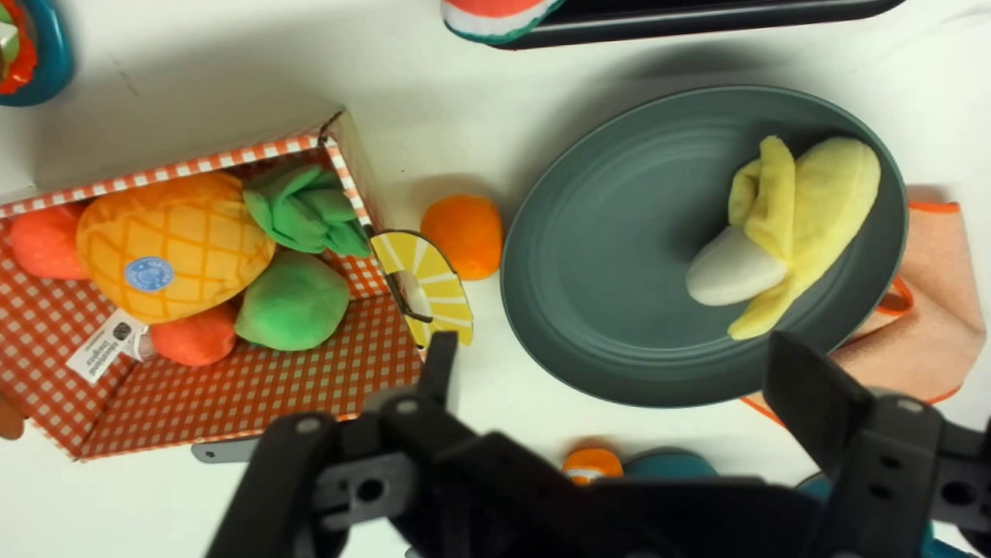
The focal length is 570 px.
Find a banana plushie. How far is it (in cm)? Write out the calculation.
Position in the image: (800, 200)
Edges: (731, 186), (829, 266)
Apparent size = √((829 − 731)² + (266 − 186)²) = 127 px
Real size ≈ 7.2 cm
Depth = focal length × real size ÷ apparent size = 570 × 7.2 ÷ 127 = 32.3 cm
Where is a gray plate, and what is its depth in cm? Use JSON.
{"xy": [621, 215], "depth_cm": 37.8}
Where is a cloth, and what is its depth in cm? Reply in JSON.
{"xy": [910, 353], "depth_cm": 44.0}
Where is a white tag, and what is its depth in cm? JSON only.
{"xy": [111, 338], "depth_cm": 33.0}
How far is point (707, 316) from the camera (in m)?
0.433
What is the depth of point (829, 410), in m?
0.128
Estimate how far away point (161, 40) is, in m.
0.314
